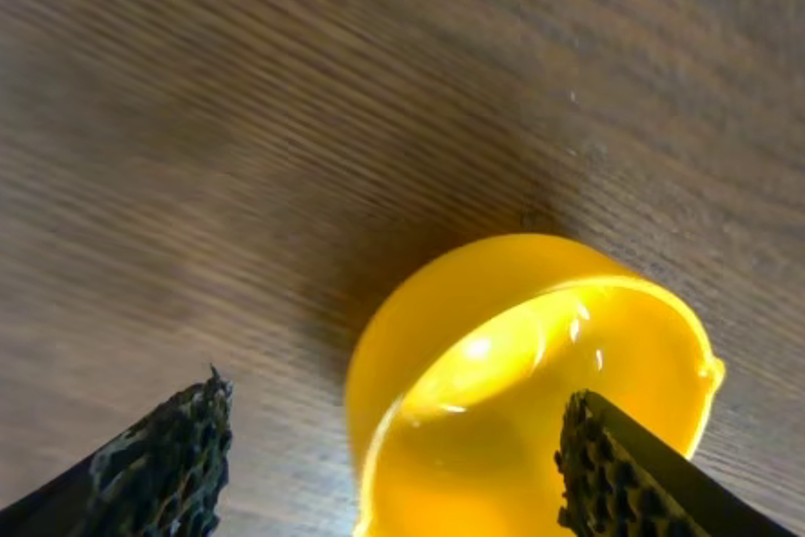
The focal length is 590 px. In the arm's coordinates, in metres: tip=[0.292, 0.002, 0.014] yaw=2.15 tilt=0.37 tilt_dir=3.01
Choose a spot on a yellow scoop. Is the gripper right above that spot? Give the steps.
Yellow scoop: at (470, 374)
Where the gripper would land: (368, 353)
Gap right in the picture ≈ 0.022 m
Gap up in the picture ≈ -0.005 m
Picture right, in the arm's axes = (cos(yaw), sin(yaw)) = (cos(2.15), sin(2.15)) = (-0.547, 0.837)
Picture up, in the arm's axes = (-sin(yaw), cos(yaw)) = (-0.837, -0.547)
Move = gap right * picture right + gap up * picture up = 0.022 * (-0.547, 0.837) + (-0.005) * (-0.837, -0.547) = (-0.008, 0.021) m
New position = tip + move = (0.292, 0.002) + (-0.008, 0.021) = (0.284, 0.023) m
Length of the move = sqrt((-0.008)^2 + 0.021^2) = 0.022 m
Lined up (within 0.02 m)? 0.022 >= 0.02, so no
